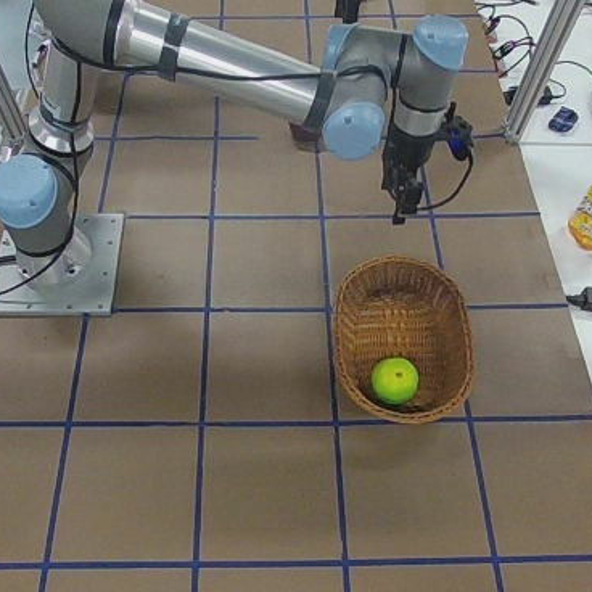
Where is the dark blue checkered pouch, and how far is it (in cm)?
(563, 119), 152.8 cm
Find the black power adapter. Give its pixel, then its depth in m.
(591, 298), 1.261 m
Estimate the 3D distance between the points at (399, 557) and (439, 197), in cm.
78.0
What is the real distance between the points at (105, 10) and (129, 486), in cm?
71.0
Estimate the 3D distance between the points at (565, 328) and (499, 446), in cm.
29.5
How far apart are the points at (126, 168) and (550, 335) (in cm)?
97.9
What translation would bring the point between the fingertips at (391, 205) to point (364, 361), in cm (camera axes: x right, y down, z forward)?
-4.4, 28.3, 3.2
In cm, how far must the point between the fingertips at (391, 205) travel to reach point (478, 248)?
29.2
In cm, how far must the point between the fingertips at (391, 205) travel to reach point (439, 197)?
30.4
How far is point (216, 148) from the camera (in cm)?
140.3
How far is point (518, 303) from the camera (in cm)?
118.1
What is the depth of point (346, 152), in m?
0.790
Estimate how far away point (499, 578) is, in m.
0.930
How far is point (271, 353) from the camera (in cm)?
113.1
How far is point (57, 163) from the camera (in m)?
1.076
